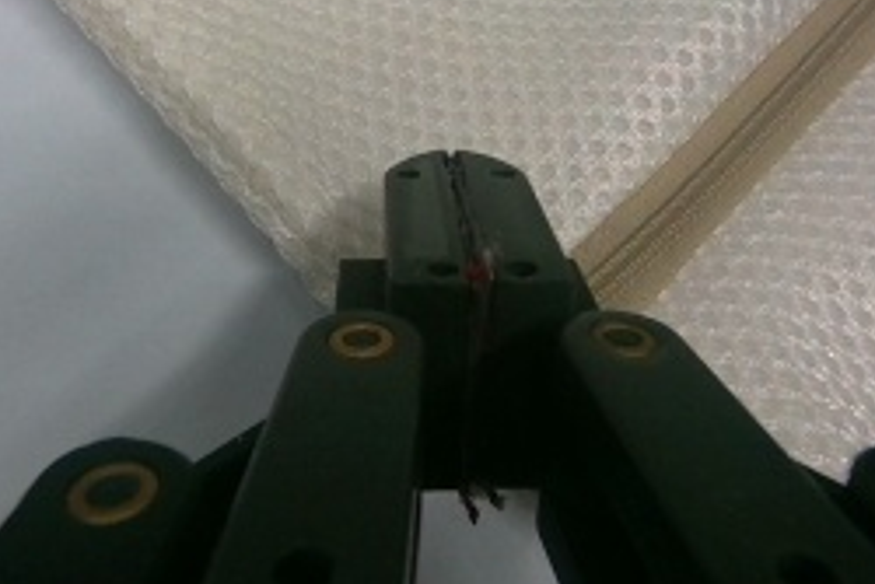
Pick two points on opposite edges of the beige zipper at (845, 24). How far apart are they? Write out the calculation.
Real size ≈ 1.4 cm
Edge pixels: (823, 3), (873, 52)
Size in pixels = √((873 − 823)² + (52 − 3)²) = 70 px
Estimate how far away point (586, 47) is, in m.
0.13
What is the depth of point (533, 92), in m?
0.12
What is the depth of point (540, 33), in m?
0.13
